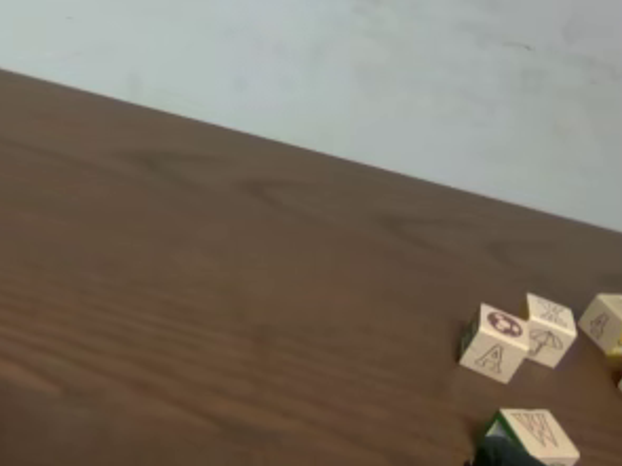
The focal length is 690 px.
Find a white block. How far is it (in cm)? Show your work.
Location: (494, 344)
Opposite edges: (466, 331), (524, 356)
Size in pixels = √((524 − 466)² + (356 − 331)²) = 63 px
Physical size ≈ 3.4 cm
Distance = focal length × physical size ÷ size in pixels = 690 × 3.4 ÷ 63 = 37.2 cm
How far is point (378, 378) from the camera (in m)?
0.38
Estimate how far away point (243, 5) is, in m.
0.56
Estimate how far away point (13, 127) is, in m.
0.51
